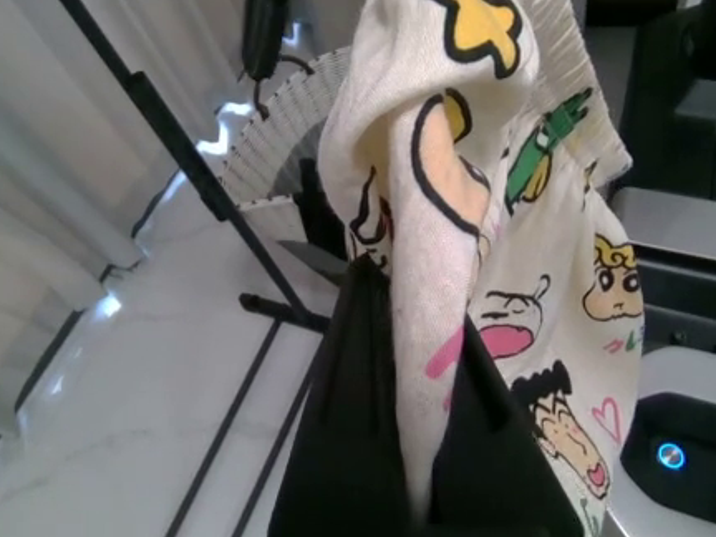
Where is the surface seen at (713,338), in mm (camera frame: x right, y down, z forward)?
(232, 46, 353)

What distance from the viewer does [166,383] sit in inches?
52.36

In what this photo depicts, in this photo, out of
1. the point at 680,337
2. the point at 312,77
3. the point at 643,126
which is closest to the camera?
the point at 680,337

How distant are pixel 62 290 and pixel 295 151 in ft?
2.547

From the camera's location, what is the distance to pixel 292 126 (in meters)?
1.156

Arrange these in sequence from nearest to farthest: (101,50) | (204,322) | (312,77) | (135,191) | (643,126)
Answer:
1. (643,126)
2. (101,50)
3. (312,77)
4. (204,322)
5. (135,191)

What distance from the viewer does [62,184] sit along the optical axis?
1304mm

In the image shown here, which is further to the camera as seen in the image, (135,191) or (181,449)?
(135,191)

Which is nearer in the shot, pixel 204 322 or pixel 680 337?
pixel 680 337

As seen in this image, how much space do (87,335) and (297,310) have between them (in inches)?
26.37

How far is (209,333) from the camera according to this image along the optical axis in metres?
1.380

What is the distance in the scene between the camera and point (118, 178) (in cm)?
153.2

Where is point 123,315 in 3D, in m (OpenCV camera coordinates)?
(-0.659, 0.134, 1.487)

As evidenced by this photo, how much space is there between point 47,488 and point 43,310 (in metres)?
0.466

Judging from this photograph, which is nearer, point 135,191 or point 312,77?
point 312,77

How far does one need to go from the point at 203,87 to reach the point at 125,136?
0.349 metres

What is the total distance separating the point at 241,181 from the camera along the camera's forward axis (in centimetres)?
107.3

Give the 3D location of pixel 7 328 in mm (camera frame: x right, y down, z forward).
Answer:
(-911, 158, 1359)

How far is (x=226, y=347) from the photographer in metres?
1.346

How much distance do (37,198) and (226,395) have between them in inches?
26.56

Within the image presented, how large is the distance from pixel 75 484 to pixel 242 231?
782 mm

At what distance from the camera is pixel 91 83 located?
138.7 centimetres

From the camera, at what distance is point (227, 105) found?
72.92 inches
